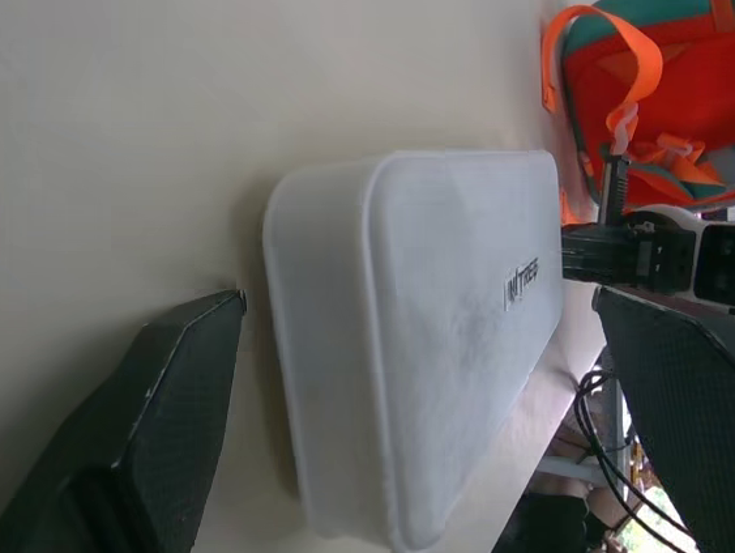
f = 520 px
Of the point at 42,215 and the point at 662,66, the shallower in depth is the point at 42,215.
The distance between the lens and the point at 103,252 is 8.0cm.
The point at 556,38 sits 33.9cm from the camera.
